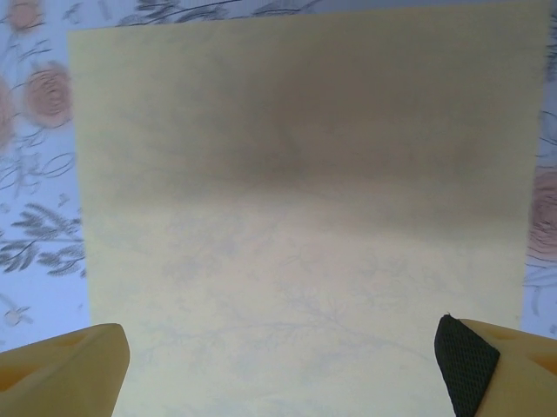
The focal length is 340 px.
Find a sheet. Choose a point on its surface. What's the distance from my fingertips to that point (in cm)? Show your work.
Where the fingertips would meet: at (285, 337), depth: about 9.3 cm
Sheet: at (296, 217), depth: about 14.7 cm
Ahead = object depth - fingertip depth = 14.7 - 9.3 = 5.4 cm
Right of the fingertips: about 0.5 cm
Down from the fingertips: about -3.2 cm
Straight-line distance = sqrt(ahead^2 + right^2 + down^2) = sqrt(5.4^2 + 0.5^2 + (-3.2)^2) = 6.3 cm
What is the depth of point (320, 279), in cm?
14.9
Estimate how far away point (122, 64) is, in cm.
14.9
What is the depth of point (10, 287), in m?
0.174
